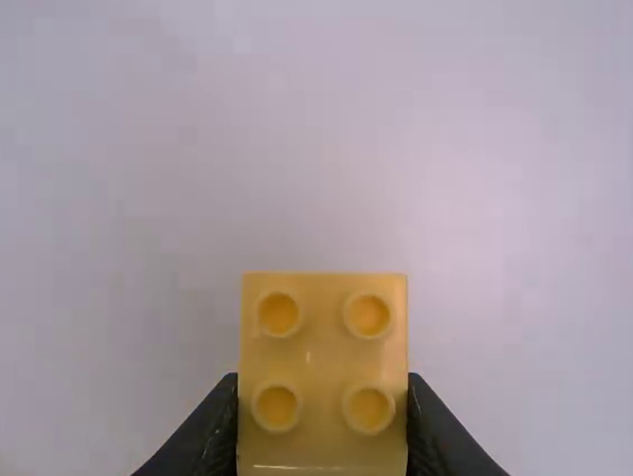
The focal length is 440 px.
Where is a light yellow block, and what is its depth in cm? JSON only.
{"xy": [323, 336], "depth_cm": 8.3}
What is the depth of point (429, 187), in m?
0.18
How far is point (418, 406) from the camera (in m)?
0.07
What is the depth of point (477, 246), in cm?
18.2
